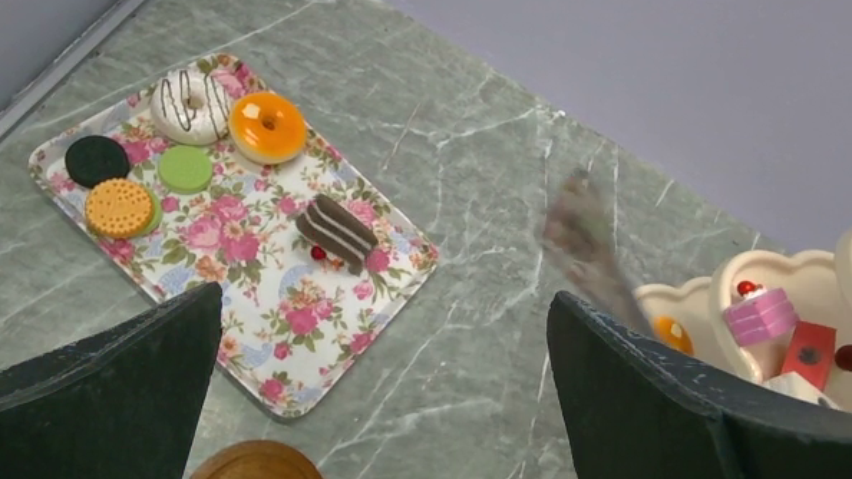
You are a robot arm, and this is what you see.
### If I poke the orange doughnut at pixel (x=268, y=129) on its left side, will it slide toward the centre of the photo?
Yes

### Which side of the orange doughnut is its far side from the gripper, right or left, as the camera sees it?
Left

